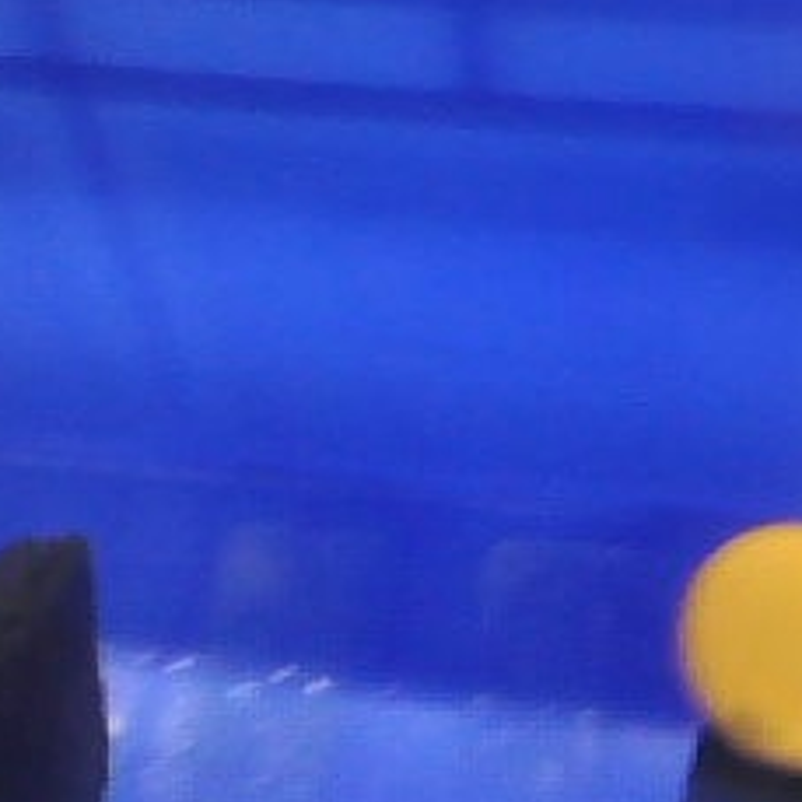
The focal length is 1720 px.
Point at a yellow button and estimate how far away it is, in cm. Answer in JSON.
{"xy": [796, 614], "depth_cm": 26.7}
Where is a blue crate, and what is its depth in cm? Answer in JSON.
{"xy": [390, 264], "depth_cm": 30.8}
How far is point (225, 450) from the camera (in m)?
0.37
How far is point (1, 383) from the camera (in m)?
0.36
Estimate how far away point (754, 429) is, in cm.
33.0
